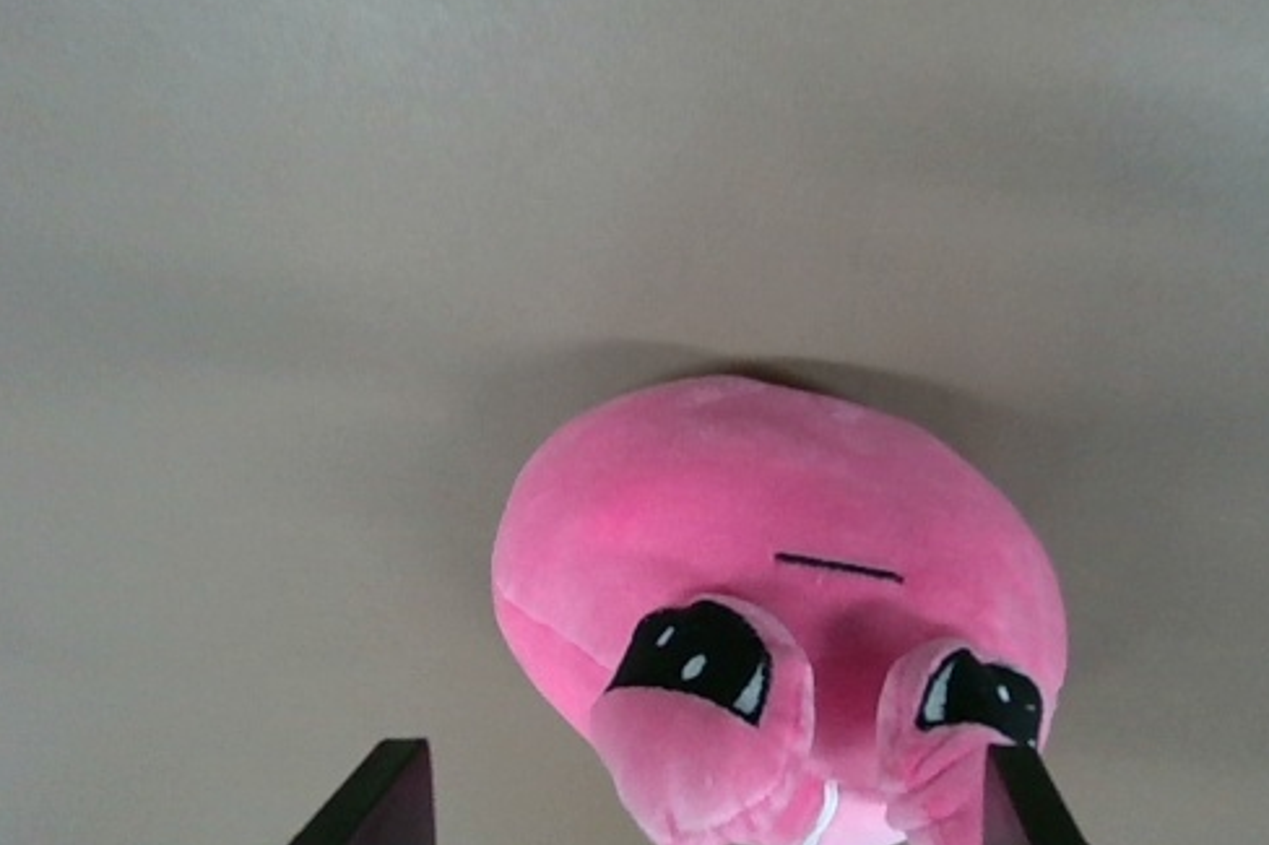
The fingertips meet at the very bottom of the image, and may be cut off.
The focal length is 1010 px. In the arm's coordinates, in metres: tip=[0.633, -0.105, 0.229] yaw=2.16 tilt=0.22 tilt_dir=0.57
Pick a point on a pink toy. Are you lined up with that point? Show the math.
Pink toy: at (789, 612)
Going straight down, the gripper lands at: (731, 537)
Gap right in the image ≈ 0.015 m
Gap up in the image ≈ -0.016 m
Image right, in the arm's axes = (cos(yaw), sin(yaw)) = (cos(2.16), sin(2.16)) = (-0.556, 0.831)
Image up, in the arm's axes = (-sin(yaw), cos(yaw)) = (-0.831, -0.556)
Move = gap right * image right + gap up * image up = 0.015 * (-0.556, 0.831) + (-0.016) * (-0.831, -0.556) = (0.005, 0.021) m
Goal = tip + move = (0.633, -0.105) + (0.005, 0.021) = (0.638, -0.084) m
Distance to move = sqrt(0.005^2 + 0.021^2) = 0.022 m
Lined up (within 0.02 m)? 0.022 >= 0.02, so no
